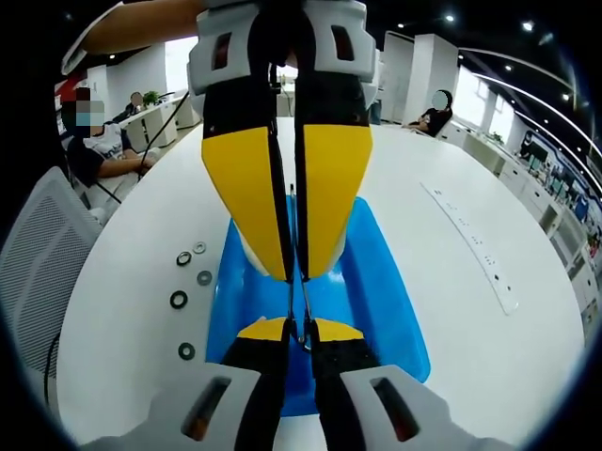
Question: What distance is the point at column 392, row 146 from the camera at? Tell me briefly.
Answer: Approximately 48.5 cm.

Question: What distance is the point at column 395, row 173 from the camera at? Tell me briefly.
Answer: Approximately 35.4 cm.

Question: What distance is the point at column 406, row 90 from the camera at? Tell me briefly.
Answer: Approximately 319.1 cm.

